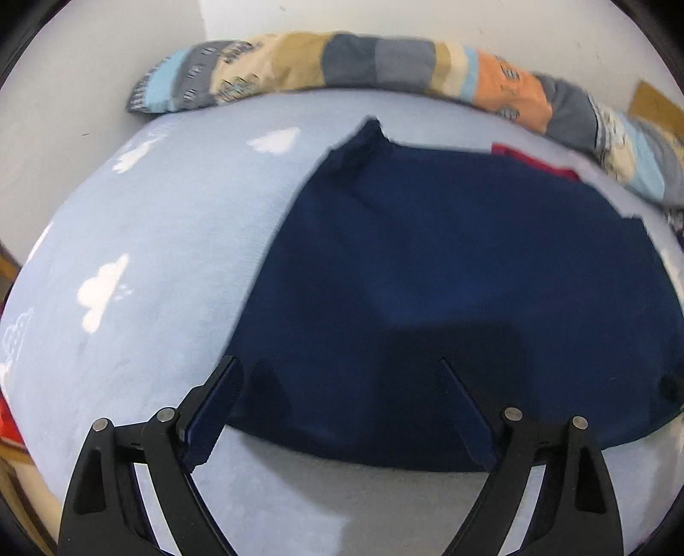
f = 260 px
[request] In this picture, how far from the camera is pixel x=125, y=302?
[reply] Approximately 177 millimetres.
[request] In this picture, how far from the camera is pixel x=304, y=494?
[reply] Approximately 106 millimetres.
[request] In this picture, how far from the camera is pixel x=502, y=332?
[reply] Approximately 139 millimetres.
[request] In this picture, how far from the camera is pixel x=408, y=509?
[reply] Approximately 98 millimetres.
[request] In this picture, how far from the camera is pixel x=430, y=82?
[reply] Approximately 368 millimetres.
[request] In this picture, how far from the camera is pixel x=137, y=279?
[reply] Approximately 191 millimetres.
